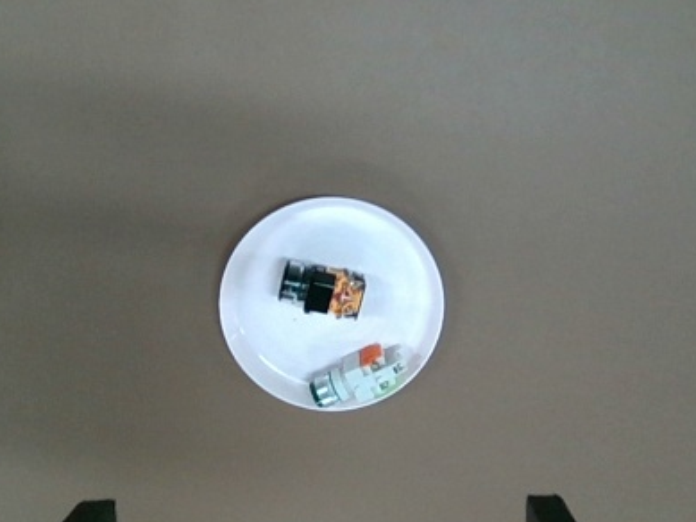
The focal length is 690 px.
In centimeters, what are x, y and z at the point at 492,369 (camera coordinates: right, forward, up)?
(12.7, 60.4, -9.5)

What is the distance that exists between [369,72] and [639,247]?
27.0 centimetres

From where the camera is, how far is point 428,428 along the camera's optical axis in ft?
2.02

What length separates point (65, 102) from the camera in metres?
0.55

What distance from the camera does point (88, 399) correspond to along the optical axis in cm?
60.9

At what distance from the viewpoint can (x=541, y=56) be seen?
540 millimetres

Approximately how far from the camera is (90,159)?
558 millimetres

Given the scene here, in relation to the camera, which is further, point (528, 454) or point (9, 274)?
point (528, 454)

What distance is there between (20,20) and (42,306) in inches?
9.04

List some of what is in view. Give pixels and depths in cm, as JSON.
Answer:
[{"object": "plate", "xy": [392, 267], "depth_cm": 57.5}]

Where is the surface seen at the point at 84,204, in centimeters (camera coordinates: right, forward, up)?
(-21.3, 56.7, 4.6)

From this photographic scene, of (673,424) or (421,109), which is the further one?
(673,424)

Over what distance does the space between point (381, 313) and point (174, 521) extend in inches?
10.85

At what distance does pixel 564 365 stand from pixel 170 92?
40.2cm

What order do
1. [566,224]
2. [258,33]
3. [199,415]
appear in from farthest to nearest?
[199,415] → [566,224] → [258,33]

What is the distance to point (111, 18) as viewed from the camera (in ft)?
1.75

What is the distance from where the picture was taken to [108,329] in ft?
1.95

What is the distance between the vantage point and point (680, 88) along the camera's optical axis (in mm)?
546
